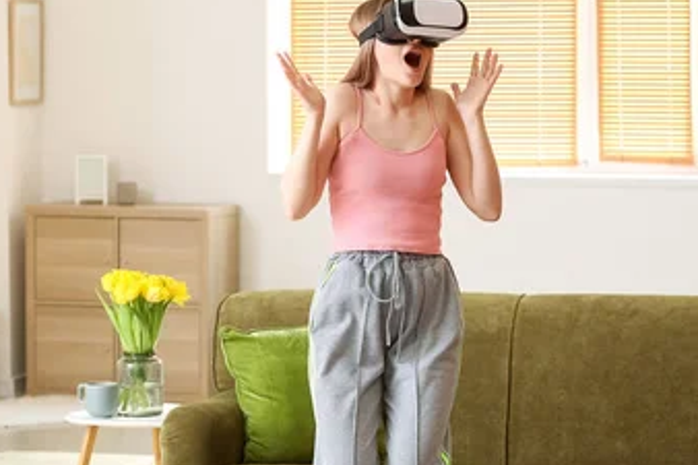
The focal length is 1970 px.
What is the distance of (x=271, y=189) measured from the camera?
9024 millimetres

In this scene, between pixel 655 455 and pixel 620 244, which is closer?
pixel 655 455

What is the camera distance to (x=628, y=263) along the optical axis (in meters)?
8.64

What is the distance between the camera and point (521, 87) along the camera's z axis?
8.93 m

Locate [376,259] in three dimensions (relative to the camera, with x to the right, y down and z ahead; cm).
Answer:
(6, 6, 448)

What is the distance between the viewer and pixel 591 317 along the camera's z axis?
5.32 metres

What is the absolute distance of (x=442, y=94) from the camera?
466cm

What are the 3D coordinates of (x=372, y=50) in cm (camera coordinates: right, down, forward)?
(5, -42, 458)

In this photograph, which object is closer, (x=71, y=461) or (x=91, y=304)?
(x=71, y=461)

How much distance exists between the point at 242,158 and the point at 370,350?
467cm

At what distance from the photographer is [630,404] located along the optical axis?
5.21 metres

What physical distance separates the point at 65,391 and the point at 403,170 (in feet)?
15.3

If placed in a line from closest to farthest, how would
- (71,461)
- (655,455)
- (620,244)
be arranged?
(655,455) → (71,461) → (620,244)

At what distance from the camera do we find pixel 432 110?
461 centimetres

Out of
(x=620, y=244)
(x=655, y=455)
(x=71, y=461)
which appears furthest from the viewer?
(x=620, y=244)

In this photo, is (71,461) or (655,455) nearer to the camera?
(655,455)

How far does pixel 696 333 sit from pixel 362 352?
3.88ft

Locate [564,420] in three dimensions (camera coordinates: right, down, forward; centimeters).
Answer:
(58, 50, 525)

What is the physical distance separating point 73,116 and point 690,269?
2.93 meters

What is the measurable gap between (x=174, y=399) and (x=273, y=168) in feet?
3.89

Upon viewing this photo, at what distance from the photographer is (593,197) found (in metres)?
8.66

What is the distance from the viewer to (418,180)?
178 inches

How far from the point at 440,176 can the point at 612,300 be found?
3.13ft
